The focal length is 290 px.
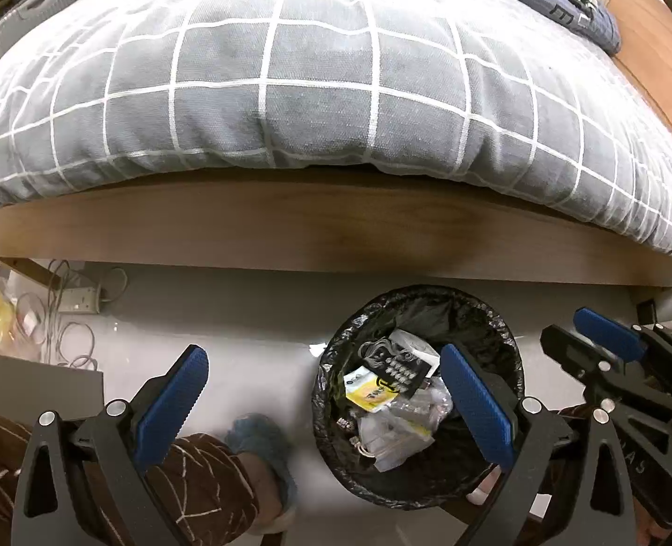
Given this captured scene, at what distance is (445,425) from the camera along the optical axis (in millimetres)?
404

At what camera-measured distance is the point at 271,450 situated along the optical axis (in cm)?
43.0

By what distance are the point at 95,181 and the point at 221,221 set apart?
11.4cm

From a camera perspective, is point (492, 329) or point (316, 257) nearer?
point (316, 257)

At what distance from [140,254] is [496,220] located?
1.255 feet

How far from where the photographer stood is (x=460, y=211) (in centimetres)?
21.0

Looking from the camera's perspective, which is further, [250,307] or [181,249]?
[250,307]

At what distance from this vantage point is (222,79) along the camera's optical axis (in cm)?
10.4

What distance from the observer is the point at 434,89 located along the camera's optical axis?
110mm

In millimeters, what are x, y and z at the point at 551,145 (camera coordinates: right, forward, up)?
(128, 122, 74)

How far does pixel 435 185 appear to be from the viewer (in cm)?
18.9

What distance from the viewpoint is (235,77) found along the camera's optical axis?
0.10 metres

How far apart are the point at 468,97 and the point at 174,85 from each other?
144mm

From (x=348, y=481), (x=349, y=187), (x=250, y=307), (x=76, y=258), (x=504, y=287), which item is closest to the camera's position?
(x=349, y=187)

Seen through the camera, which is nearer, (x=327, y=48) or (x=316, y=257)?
(x=327, y=48)

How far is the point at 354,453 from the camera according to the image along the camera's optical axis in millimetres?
329

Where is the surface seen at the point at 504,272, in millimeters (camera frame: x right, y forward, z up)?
(224, 338, 0)

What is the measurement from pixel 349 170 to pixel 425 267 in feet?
0.60

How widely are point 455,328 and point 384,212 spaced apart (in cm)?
26.0

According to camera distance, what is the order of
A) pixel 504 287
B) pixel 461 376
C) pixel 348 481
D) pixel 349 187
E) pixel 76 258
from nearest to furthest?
1. pixel 461 376
2. pixel 349 187
3. pixel 348 481
4. pixel 76 258
5. pixel 504 287

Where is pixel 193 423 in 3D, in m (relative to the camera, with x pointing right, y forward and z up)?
(-0.284, 0.474, -0.307)

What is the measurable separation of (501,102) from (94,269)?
32.71 inches

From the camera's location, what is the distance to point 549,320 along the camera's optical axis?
0.63 m
